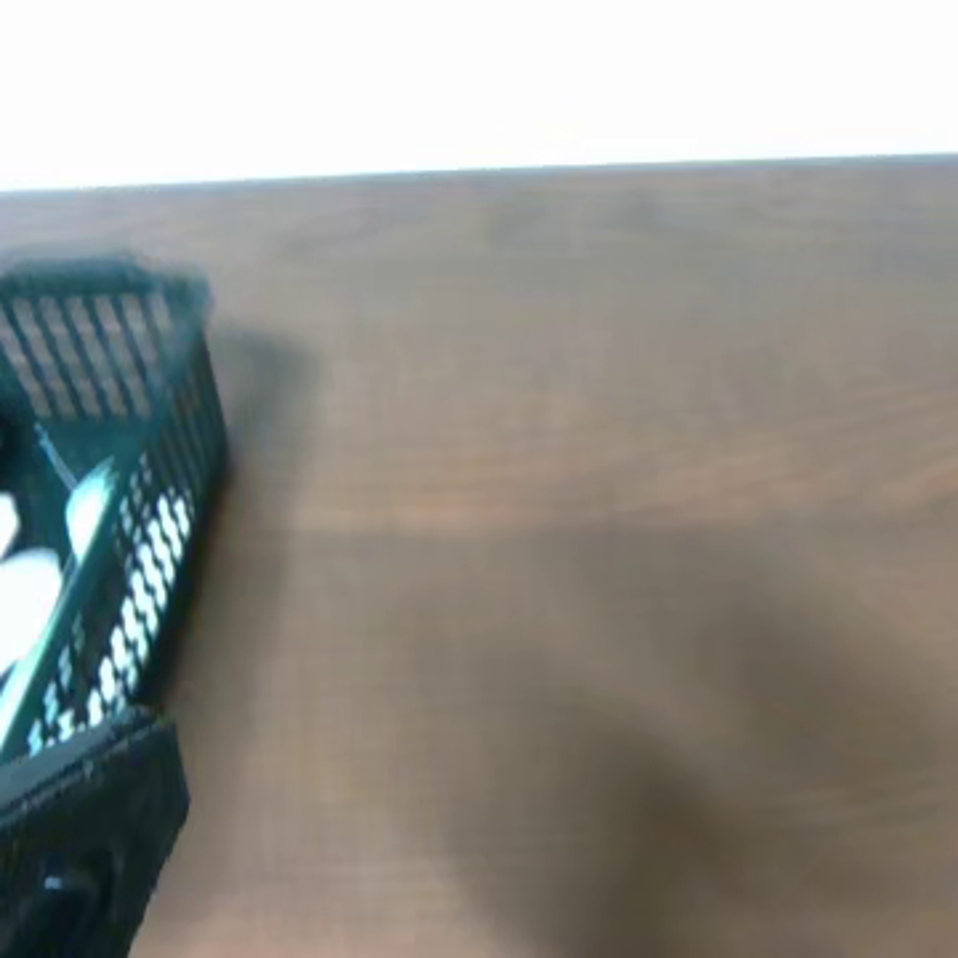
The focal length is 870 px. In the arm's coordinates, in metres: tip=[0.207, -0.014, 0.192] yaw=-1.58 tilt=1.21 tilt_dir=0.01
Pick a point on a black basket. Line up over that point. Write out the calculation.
Black basket: pixel (33, 381)
Going straight down, the gripper lands: below the image
Error right in the image ≈ -0.262 m
Error up in the image ≈ 0.267 m
Image right, in the arm's axes = (cos(yaw), sin(yaw)) = (cos(-1.58), sin(-1.58)) = (-0.009, -1.000)
Image up, in the arm's axes = (-sin(yaw), cos(yaw)) = (1.000, -0.009)
Move = error right * image right + error up * image up = -0.262 * (-0.009, -1.000) + 0.267 * (1.000, -0.009) = (0.269, 0.260) m
Target = tip + move = (0.207, -0.014) + (0.269, 0.260) = (0.476, 0.246) m
Length of the move = sqrt(0.269^2 + 0.260^2) = 0.374 m
Lined up before the move (within 0.02 m)? 0.374 >= 0.02, so no
